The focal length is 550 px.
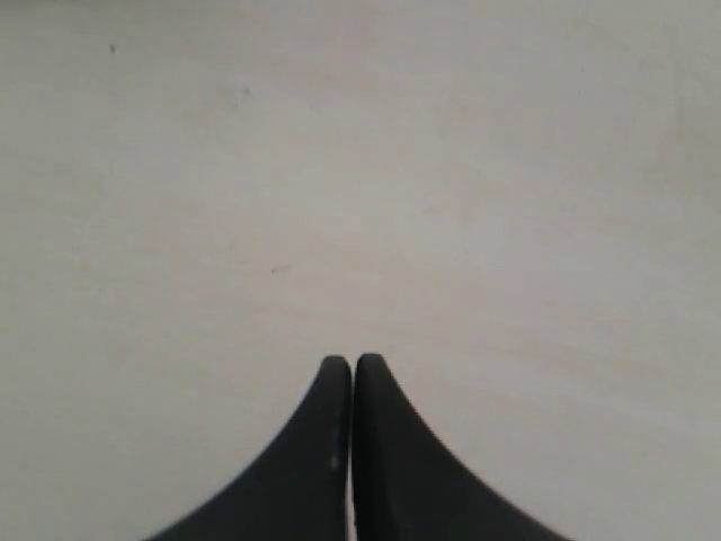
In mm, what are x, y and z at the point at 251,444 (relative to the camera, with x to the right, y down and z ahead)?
(-46, 84, 239)

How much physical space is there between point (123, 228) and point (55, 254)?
0.102 feet

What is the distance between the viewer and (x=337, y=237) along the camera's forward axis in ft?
0.922

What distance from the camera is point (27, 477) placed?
22.3cm

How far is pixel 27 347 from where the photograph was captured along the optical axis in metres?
0.242

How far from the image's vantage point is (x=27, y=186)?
0.270m

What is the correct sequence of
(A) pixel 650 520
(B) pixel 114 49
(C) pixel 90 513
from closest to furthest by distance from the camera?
(C) pixel 90 513 < (A) pixel 650 520 < (B) pixel 114 49

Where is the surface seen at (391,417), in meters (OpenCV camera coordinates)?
(0.005, 0.027, 0.089)

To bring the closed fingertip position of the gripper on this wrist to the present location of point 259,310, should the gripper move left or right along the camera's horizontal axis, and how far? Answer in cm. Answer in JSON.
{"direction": "left", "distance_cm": 4.6}

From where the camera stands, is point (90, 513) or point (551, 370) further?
point (551, 370)

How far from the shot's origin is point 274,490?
0.226 ft

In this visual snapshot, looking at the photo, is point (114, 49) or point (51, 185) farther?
point (114, 49)

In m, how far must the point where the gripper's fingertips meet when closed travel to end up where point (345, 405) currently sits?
0.027

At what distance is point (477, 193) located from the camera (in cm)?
30.2

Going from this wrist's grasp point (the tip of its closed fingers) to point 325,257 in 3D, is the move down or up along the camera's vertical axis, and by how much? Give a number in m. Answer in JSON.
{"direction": "up", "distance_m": 0.027}

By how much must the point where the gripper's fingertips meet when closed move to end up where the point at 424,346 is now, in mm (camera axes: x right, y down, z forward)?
(32, 15, 145)

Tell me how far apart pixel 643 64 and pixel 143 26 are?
0.305m

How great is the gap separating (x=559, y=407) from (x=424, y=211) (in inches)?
4.56

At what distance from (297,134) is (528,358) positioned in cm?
16.6

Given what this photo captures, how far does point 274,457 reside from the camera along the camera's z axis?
78mm

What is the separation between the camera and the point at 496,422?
256 millimetres

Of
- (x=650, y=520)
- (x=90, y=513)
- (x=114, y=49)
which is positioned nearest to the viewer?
(x=90, y=513)

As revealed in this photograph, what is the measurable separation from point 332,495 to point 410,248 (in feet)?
0.723

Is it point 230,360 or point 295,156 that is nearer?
point 230,360

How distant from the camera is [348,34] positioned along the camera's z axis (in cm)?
33.3

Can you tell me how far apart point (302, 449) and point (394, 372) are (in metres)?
0.183

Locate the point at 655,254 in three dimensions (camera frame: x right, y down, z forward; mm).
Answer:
(160, 3, 302)
